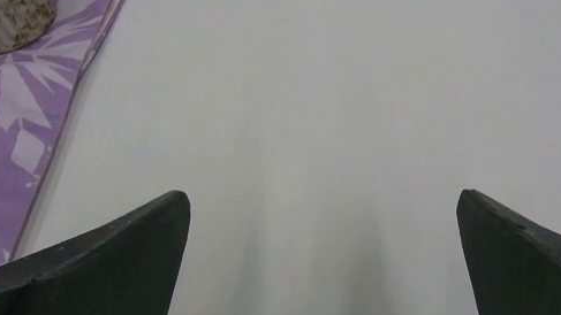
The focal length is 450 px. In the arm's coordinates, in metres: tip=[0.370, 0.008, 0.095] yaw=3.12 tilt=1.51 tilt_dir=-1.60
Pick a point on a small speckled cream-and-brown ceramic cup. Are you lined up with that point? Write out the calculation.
Small speckled cream-and-brown ceramic cup: pixel (10, 8)
Where the gripper would land if lowered straight down: (312, 282)
Gap right in the image ≈ -0.174 m
Gap up in the image ≈ 0.136 m
Image right, in the arm's axes = (cos(yaw), sin(yaw)) = (cos(3.12), sin(3.12)) = (-1.000, 0.022)
Image up, in the arm's axes = (-sin(yaw), cos(yaw)) = (-0.022, -1.000)
Move = gap right * image right + gap up * image up = -0.174 * (-1.000, 0.022) + 0.136 * (-0.022, -1.000) = (0.171, -0.140) m
New position = tip + move = (0.370, 0.008) + (0.171, -0.140) = (0.541, -0.132) m
Distance to move = sqrt(0.171^2 + (-0.140)^2) = 0.221 m
Lined up (within 0.02 m)? 0.221 >= 0.02, so no
